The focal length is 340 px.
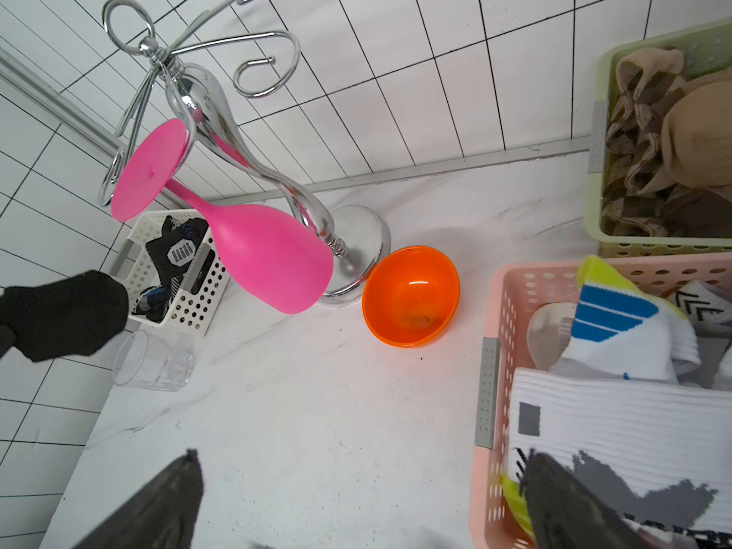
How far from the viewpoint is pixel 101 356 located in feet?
2.295

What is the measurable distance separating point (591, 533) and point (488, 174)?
1.450 feet

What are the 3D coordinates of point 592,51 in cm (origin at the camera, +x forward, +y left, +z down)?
(35.6, -23.1, -21.3)

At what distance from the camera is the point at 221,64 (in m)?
0.485

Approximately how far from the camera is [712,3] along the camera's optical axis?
0.302 metres

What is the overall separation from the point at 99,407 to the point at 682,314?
37.00 inches

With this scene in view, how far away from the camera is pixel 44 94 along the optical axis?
0.605 m

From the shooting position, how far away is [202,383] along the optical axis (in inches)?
21.44

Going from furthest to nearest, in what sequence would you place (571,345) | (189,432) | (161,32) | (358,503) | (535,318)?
(189,432), (161,32), (358,503), (535,318), (571,345)

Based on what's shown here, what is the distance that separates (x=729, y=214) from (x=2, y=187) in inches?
37.66

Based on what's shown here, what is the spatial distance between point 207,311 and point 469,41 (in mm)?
535

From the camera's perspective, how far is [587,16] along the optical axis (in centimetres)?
33.1

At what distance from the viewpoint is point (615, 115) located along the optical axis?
1.123 feet

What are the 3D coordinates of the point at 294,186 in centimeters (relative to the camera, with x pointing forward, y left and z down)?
(41.6, 8.8, -10.1)

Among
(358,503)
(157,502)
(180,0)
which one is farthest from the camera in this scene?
(180,0)

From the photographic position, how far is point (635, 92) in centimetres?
30.1

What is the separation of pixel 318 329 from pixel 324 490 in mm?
187

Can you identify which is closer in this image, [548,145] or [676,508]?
[676,508]

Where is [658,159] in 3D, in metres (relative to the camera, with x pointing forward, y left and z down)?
(0.311, -0.262, -0.096)

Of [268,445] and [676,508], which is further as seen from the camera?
[268,445]

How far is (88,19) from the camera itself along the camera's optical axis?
1.545 ft

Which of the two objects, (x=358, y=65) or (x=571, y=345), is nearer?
(x=571, y=345)

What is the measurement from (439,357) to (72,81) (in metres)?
0.746
